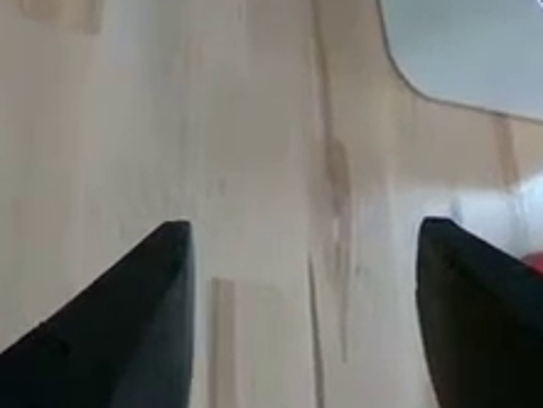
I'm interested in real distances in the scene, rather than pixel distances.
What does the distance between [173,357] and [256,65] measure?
240 millimetres

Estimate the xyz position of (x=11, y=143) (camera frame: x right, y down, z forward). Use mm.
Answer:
(-82, -19, 249)

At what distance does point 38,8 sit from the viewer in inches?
10.58

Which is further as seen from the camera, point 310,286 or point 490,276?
point 310,286

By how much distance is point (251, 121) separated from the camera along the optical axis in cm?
30.9

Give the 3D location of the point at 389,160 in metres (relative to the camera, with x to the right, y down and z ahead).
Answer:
(0.050, -0.019, 0.347)

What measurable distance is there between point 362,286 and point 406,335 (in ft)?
0.089

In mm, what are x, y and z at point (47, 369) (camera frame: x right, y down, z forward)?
(-19, 14, 68)

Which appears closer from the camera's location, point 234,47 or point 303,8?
point 234,47

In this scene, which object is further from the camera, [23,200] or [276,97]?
[276,97]

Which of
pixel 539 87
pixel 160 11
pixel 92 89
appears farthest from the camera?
pixel 539 87

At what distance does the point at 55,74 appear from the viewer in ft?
0.871

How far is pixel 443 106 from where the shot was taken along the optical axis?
1.247 ft

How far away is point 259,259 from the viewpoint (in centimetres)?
29.2

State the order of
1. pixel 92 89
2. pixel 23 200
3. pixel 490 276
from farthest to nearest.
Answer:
pixel 92 89, pixel 23 200, pixel 490 276

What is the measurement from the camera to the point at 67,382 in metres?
0.066

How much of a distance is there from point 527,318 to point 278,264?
0.215 m

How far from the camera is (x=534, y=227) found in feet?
1.285

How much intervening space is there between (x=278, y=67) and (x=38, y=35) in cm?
10.2

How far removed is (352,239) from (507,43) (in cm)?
10.2

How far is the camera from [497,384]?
0.297ft

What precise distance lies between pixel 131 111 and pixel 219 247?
0.057 meters

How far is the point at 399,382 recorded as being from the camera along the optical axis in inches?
12.30
